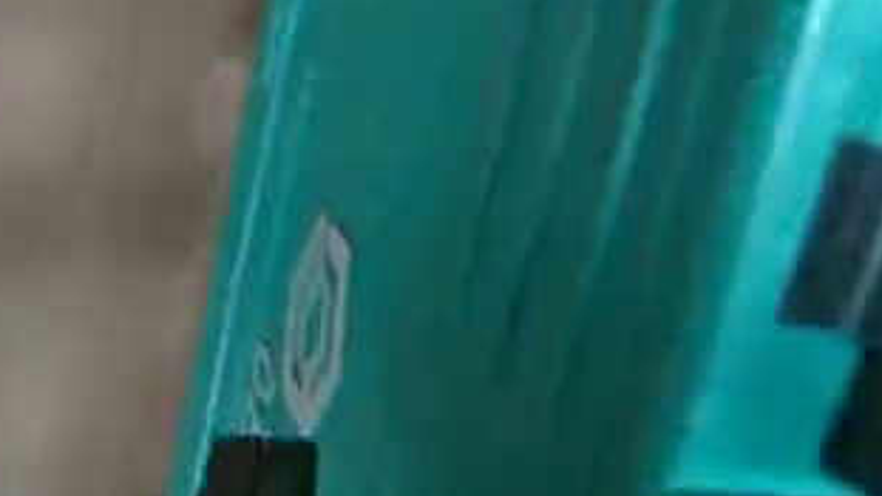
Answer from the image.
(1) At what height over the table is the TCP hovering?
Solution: The drop is 172mm.
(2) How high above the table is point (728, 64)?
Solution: It's 220mm up.
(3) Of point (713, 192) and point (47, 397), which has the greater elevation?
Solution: Point (713, 192) is higher.
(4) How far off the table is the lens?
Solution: It's 276mm up.
